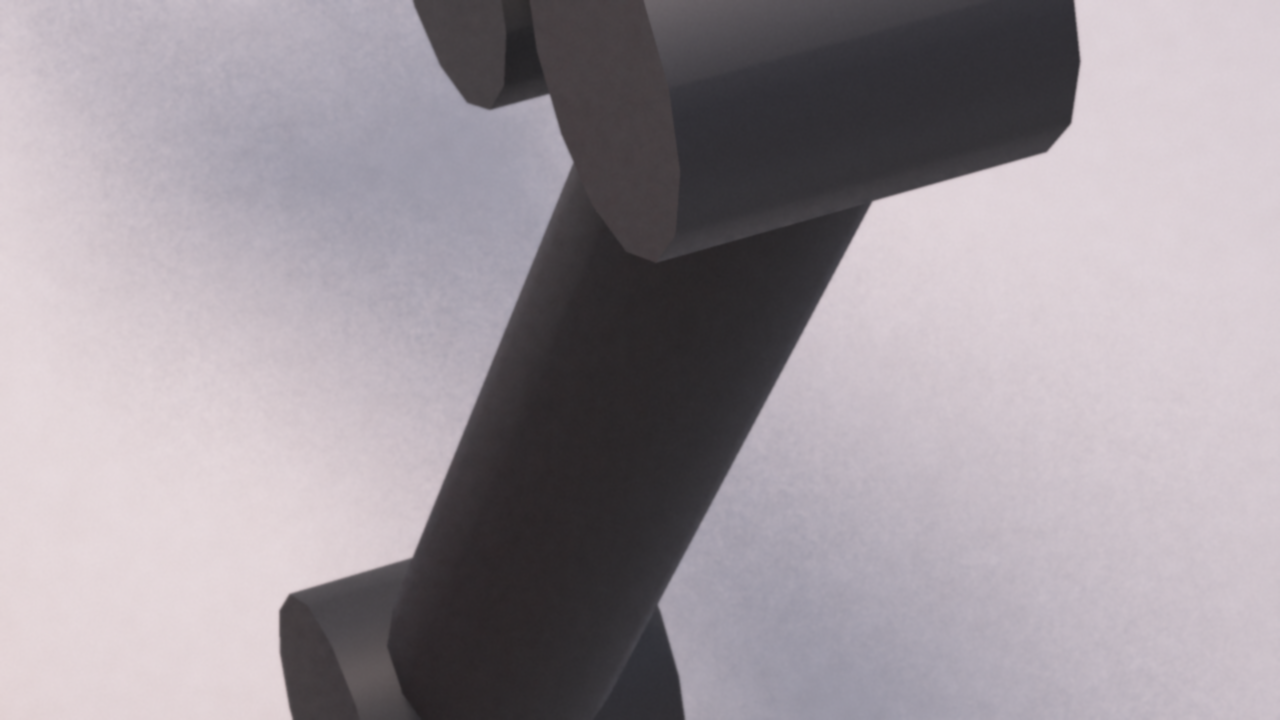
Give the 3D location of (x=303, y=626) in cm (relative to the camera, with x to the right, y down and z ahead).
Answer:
(-8.7, 6.9, 146.6)

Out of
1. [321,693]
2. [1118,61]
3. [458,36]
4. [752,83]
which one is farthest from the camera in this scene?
[1118,61]

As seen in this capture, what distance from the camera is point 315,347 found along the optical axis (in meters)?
1.67

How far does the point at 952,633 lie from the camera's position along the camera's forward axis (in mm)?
1654

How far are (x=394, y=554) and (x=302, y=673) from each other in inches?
6.47

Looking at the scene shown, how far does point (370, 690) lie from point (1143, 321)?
0.37 m

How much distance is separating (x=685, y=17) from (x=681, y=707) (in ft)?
1.40

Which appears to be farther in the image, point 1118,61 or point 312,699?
point 1118,61

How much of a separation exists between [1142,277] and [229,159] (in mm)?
279

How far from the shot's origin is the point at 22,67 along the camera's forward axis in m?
1.71

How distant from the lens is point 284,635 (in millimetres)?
1489

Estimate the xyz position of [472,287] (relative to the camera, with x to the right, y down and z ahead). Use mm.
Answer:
(-50, -22, 1691)

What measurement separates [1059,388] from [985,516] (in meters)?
0.05

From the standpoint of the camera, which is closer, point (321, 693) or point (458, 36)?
point (458, 36)

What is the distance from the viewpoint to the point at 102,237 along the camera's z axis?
5.522ft

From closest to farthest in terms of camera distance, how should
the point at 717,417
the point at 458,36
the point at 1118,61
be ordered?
the point at 717,417 < the point at 458,36 < the point at 1118,61

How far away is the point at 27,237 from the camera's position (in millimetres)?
1680

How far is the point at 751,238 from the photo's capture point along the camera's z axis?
1.14 metres

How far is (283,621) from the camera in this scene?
1.49 m

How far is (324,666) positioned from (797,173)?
405 mm

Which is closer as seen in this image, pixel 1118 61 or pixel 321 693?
pixel 321 693

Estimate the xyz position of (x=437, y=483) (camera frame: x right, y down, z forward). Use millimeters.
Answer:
(-59, 36, 1656)

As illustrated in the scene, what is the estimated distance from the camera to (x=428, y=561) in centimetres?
138.0
